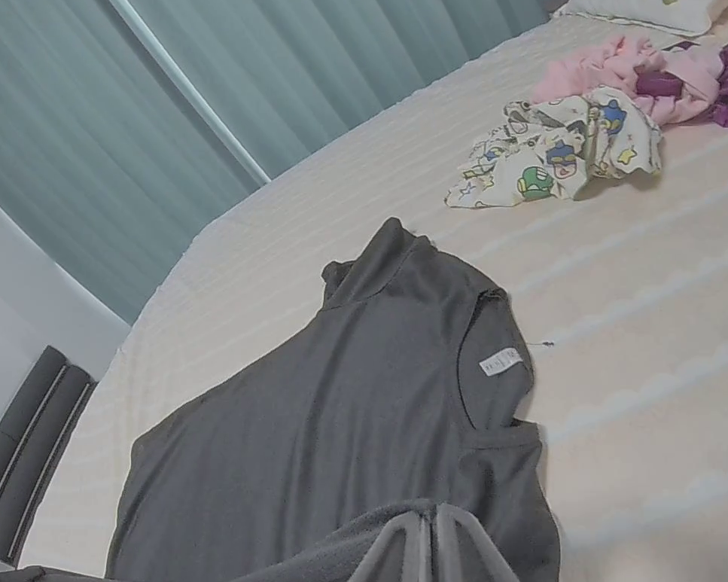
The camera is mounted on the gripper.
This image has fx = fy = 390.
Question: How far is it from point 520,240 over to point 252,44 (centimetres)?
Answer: 158 centimeters

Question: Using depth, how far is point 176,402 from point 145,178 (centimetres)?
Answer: 168 centimeters

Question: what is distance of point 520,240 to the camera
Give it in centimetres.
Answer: 40 centimeters

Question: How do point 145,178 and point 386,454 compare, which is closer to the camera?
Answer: Point 386,454

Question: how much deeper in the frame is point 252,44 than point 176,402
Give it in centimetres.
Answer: 84 centimeters

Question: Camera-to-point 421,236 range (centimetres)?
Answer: 49 centimeters

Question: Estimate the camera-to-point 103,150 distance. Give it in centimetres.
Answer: 178 centimeters

